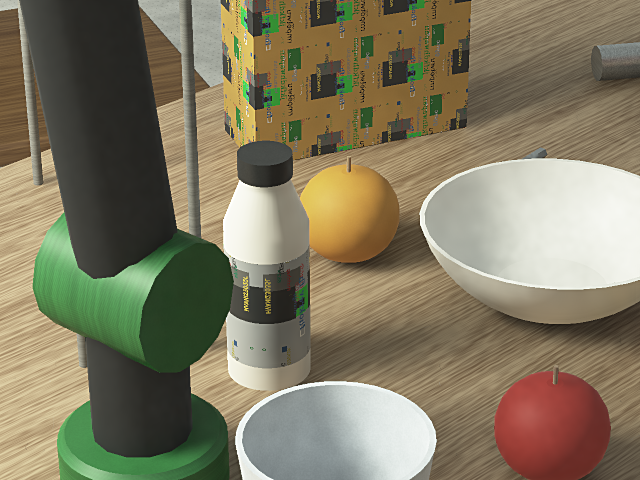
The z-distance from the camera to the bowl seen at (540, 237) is 1186 millimetres.
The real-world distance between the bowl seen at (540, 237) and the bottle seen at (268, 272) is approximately 239 millimetres.
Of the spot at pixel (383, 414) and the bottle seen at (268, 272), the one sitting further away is the bottle seen at (268, 272).
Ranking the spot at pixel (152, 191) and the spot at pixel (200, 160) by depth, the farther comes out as the spot at pixel (200, 160).
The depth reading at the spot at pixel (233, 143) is 1327 millimetres.
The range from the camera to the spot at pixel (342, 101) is 1296 millimetres.
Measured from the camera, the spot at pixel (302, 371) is 1059 millimetres away.
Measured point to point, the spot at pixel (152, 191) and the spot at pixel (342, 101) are 443 millimetres apart.
